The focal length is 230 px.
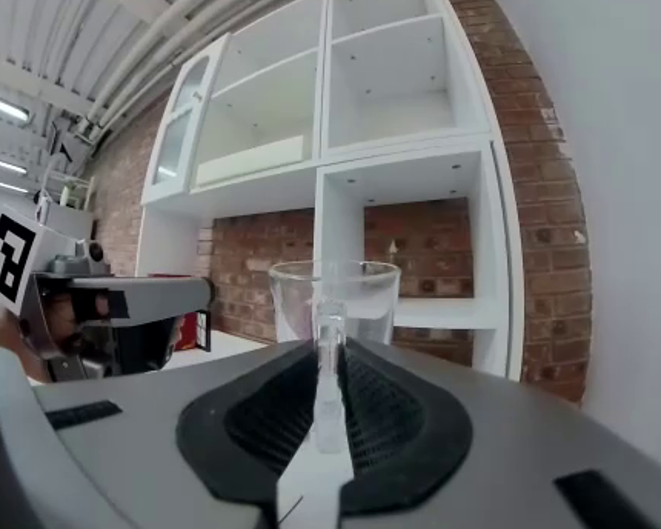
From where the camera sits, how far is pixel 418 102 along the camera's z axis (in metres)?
0.537

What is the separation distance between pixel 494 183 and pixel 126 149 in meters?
2.833

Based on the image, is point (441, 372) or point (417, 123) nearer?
point (441, 372)

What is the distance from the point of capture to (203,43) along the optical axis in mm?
1032

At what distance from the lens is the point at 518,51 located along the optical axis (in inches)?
17.59

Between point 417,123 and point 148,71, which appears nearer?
point 417,123

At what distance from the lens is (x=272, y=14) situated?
1.611 ft

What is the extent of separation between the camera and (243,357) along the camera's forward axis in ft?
0.299

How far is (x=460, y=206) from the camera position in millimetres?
561

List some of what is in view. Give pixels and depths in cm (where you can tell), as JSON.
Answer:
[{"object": "white shelf", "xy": [378, 165], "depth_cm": 34.3}, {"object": "clear cup", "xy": [335, 296]}]

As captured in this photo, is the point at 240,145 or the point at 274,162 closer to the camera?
the point at 274,162

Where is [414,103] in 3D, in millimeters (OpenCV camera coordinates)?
(244, -452, 543)

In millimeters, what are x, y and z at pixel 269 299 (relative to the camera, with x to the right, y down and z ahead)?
(-214, 125, 816)

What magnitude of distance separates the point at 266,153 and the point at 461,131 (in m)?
0.370

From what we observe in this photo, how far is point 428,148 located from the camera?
30.6 cm

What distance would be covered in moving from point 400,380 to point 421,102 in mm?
714

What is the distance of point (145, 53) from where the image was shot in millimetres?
1064

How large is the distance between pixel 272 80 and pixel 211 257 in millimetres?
754
